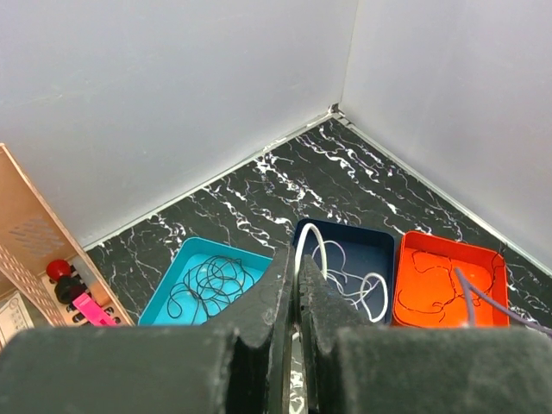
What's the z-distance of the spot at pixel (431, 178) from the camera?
Somewhere near 83.4cm.
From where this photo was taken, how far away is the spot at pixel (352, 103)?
The depth is 96.3cm.
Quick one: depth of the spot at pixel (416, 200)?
Depth: 79.5cm.
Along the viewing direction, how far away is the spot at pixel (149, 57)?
Approximately 59.9cm.
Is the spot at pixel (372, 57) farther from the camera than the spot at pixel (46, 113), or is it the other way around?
That would be the spot at pixel (372, 57).
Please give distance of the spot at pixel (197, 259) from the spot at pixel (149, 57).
The distance is about 35.0cm.
